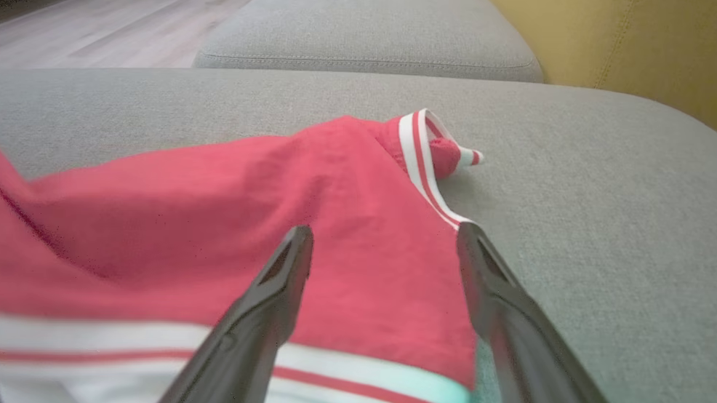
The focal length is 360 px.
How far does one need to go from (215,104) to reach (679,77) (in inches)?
22.00

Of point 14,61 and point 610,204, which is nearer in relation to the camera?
point 610,204

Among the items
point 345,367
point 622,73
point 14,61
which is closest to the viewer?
point 345,367

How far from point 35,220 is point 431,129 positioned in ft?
0.633

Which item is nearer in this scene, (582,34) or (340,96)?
(340,96)

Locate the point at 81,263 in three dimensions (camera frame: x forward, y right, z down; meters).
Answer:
(0.162, -0.122, 0.028)

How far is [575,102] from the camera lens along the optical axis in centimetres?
33.5

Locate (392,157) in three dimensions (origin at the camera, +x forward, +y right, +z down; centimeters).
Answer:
(19.3, 1.8, -2.4)

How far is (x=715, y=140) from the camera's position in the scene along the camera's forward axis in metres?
0.292

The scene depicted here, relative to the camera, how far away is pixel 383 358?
0.132m

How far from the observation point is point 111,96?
1.017ft

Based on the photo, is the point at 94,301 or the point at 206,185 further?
the point at 206,185

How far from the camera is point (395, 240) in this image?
166 millimetres

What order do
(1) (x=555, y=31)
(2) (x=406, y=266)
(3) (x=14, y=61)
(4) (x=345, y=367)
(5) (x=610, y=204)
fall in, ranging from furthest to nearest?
(3) (x=14, y=61), (1) (x=555, y=31), (5) (x=610, y=204), (2) (x=406, y=266), (4) (x=345, y=367)

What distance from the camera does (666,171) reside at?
0.240m

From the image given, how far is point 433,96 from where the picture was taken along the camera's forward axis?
1.054 feet

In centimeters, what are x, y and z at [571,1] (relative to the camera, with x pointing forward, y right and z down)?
(51.3, 31.8, -29.9)

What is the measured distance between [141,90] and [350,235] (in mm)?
264

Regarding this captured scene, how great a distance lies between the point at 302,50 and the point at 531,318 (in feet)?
1.798

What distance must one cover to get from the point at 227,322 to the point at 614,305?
0.548 ft

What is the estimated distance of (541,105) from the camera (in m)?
0.319

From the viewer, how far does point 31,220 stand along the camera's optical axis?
16.0cm

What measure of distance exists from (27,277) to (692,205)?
0.353 metres
